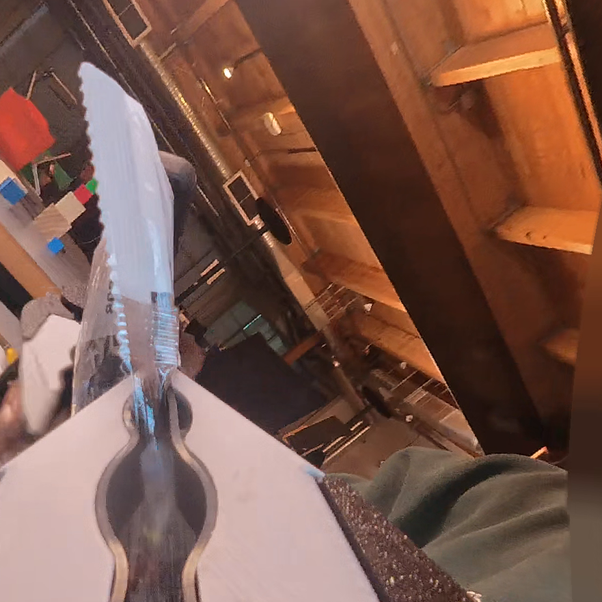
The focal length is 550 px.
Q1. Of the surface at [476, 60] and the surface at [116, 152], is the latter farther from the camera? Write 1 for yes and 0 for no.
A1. 0

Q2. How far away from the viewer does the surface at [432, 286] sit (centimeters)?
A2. 493.0 cm

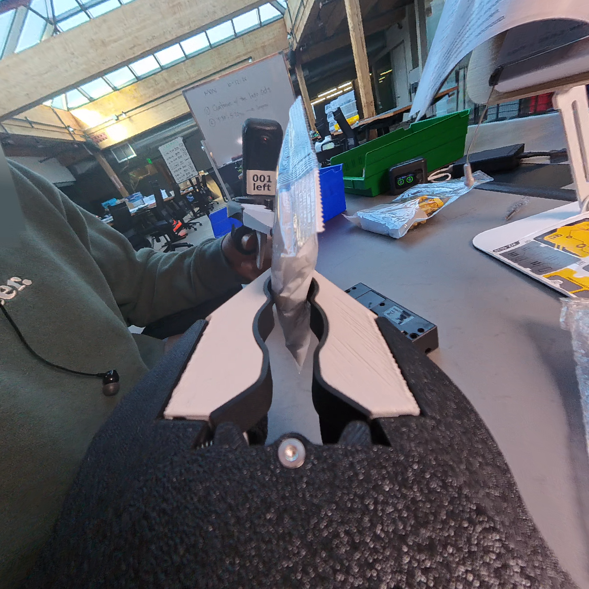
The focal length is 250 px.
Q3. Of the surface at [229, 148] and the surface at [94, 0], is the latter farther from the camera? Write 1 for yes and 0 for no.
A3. 1

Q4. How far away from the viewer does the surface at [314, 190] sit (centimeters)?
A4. 9.0 cm

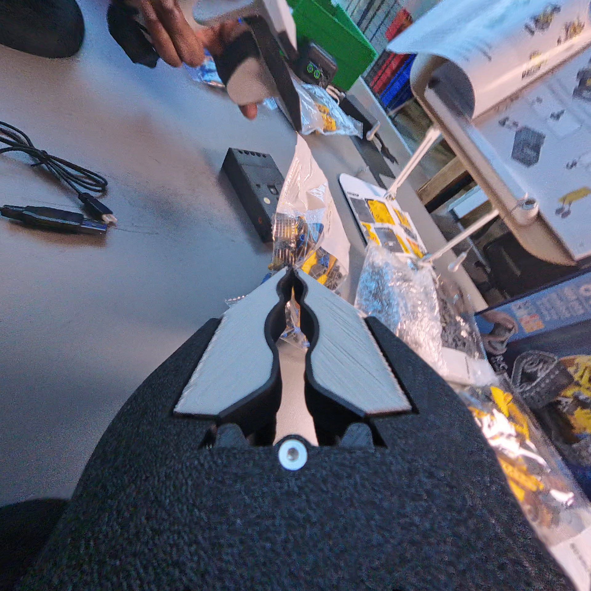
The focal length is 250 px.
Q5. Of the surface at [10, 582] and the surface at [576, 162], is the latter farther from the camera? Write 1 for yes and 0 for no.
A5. 1

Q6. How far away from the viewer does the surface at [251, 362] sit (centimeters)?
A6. 7.7 cm

